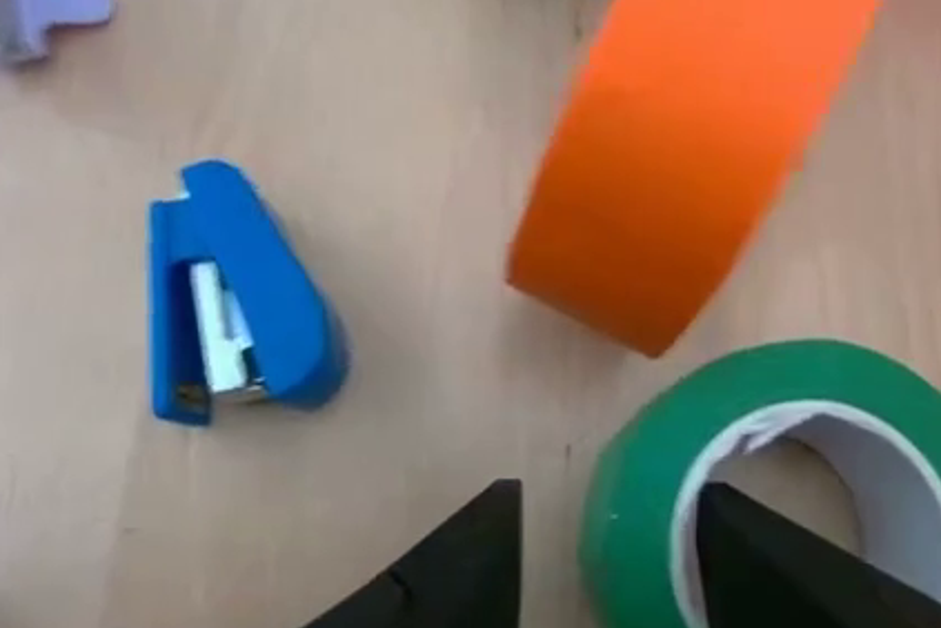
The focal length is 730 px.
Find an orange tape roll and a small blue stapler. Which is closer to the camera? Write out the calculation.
Orange tape roll: at (699, 148), depth ≈ 7.4 cm
Small blue stapler: at (241, 295), depth ≈ 10.2 cm
Compare the depths: 7.4 < 10.2
Answer: orange tape roll
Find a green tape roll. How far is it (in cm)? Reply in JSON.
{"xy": [924, 417], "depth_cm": 10.0}
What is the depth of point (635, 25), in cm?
7.1
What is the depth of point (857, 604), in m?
0.068
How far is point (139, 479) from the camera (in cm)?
11.3
